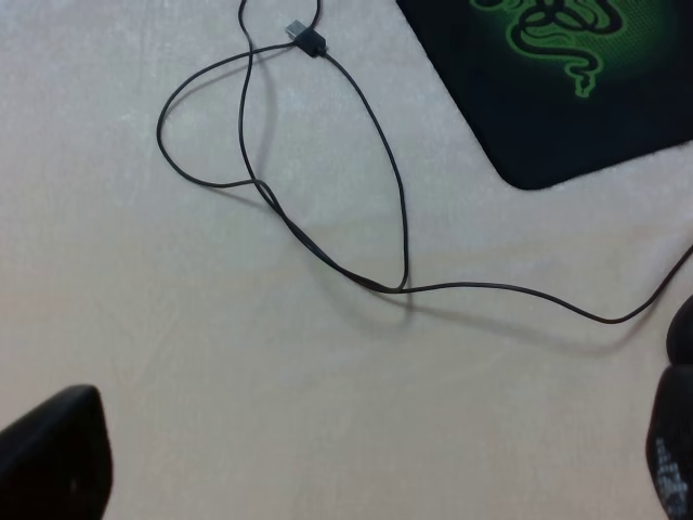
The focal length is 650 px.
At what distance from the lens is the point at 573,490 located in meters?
0.32

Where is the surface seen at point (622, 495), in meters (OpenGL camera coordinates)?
(0.130, -0.112, -0.320)

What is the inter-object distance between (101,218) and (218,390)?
13.4cm

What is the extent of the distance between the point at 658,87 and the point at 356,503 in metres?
0.34

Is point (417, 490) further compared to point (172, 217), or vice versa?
point (172, 217)

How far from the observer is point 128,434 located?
0.33 meters

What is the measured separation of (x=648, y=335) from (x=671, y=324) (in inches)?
0.56

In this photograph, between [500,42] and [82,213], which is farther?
[500,42]

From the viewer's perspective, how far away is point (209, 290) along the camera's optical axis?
0.37 m

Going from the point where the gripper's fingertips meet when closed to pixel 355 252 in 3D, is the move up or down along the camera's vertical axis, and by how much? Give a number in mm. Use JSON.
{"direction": "up", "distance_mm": 37}

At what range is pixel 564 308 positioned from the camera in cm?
36.9

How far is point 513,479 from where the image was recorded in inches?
12.73

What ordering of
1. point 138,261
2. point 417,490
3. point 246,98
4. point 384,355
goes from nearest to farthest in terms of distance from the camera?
point 417,490, point 384,355, point 138,261, point 246,98

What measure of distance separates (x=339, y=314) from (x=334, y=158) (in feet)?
0.36

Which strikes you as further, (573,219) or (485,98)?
(485,98)

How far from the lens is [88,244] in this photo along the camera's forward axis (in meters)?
0.39

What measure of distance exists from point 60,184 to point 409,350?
0.783ft

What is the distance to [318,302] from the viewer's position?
37.0cm

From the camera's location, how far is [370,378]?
348mm

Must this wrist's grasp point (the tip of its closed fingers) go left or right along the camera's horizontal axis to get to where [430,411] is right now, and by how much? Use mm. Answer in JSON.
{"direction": "right", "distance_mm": 37}

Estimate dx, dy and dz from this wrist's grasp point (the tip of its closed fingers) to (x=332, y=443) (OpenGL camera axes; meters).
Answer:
(-0.013, -0.060, -0.207)

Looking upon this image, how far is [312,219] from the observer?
0.40m

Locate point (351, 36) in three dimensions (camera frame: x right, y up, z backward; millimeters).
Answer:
(0, 164, -477)

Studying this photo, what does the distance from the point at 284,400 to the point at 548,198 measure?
20.2cm

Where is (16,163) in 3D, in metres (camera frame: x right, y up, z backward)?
(-0.211, 0.064, -0.418)

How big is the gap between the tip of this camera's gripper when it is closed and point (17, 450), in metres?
0.06

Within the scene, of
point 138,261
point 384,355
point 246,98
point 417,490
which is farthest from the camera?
point 246,98
